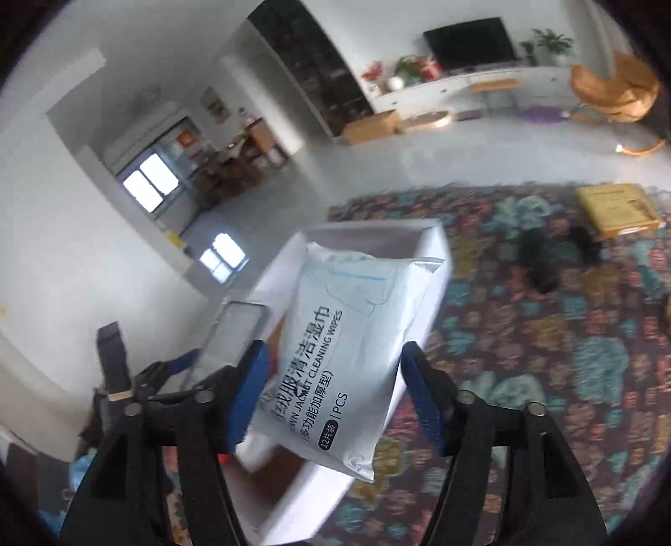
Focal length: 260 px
Query: Which has more distance from the camera: the point at 275,171 or the point at 542,274?
Result: the point at 275,171
Query: Report the point-to-point distance between the point at 464,265 and the point at 438,147.
Result: about 1.88 m
Query: How far from the camera would you say the point at 464,265 is?
Result: about 0.40 m
Query: From the camera's point of view, how much farther is the point at 310,132 than the point at 365,398?
Result: about 3.97 m
